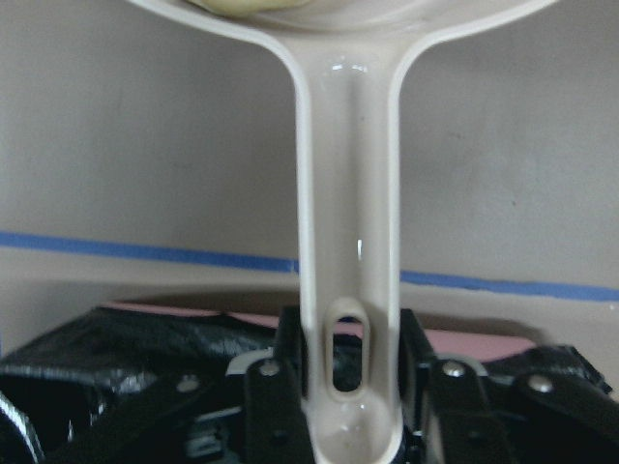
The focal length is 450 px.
Where along the depth axis is pixel <32, 384>, counting from the camera? Tell me briefly.
It's roughly 0.213 m from the lens.
depth of pixel <195, 132>
Tell me briefly.
Roughly 0.281 m from the viewpoint.
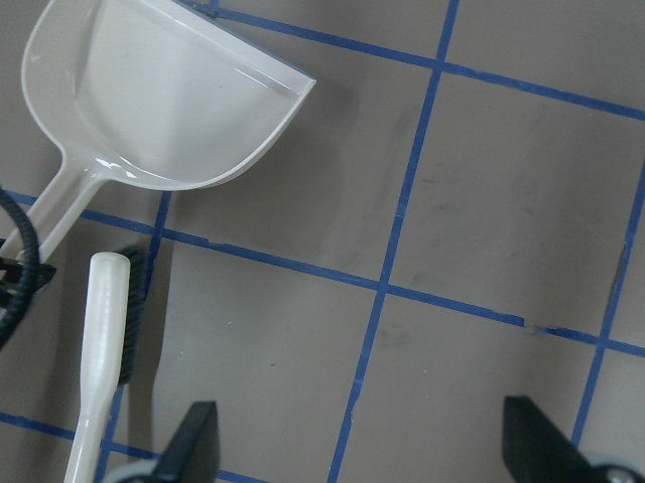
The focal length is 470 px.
Where along the depth axis is pixel <332, 325>, counting from the camera? Tell me briefly.
It's roughly 0.492 m from the lens.
depth of pixel <162, 290>
Tell me briefly.
Roughly 0.495 m from the viewpoint.
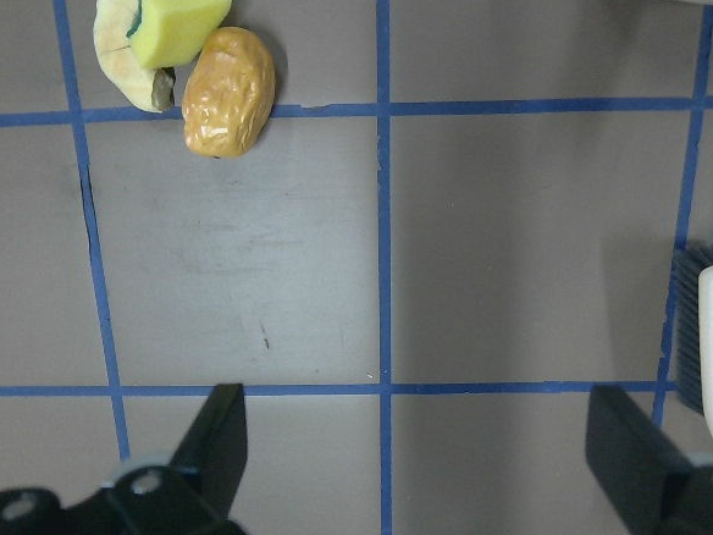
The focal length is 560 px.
Where along the depth axis is pixel <486, 9>, counting from the camera? Tell me briefly.
It's roughly 0.417 m from the lens.
depth of pixel <672, 288>
Tell me briefly.
Roughly 0.453 m from the viewpoint.
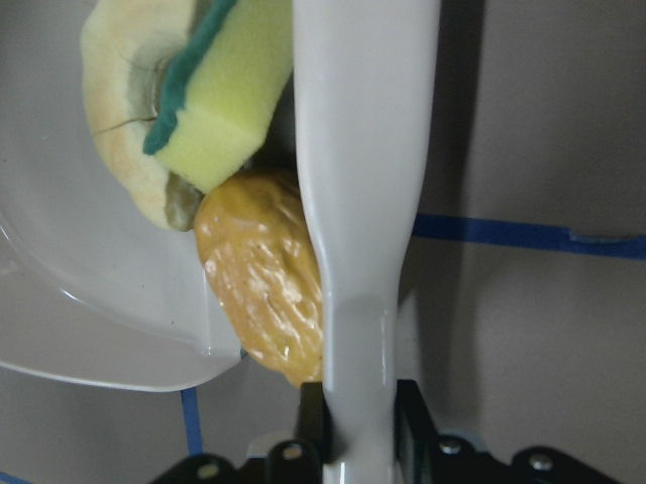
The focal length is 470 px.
Where along the depth axis is pixel <612, 82>, counting from the camera? Tell me briefly.
It's roughly 0.151 m from the lens.
depth of pixel <41, 25>
Tell me briefly.
Roughly 0.209 m from the viewpoint.
